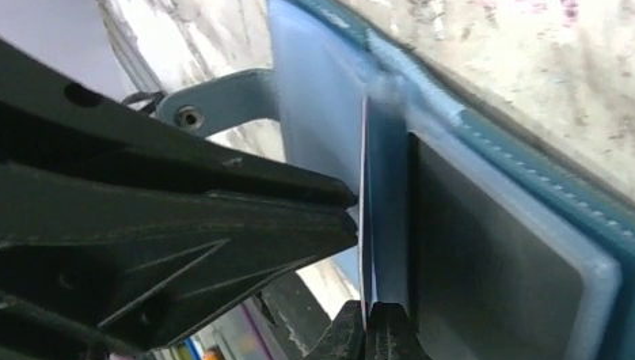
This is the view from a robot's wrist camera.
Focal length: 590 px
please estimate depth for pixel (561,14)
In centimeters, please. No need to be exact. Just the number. 9
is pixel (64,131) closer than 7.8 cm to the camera No.
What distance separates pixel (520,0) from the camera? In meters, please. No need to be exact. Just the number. 0.10
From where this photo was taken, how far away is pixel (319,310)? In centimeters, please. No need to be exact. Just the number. 30
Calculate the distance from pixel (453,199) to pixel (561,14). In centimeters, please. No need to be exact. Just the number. 5
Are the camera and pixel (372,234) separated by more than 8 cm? Yes.
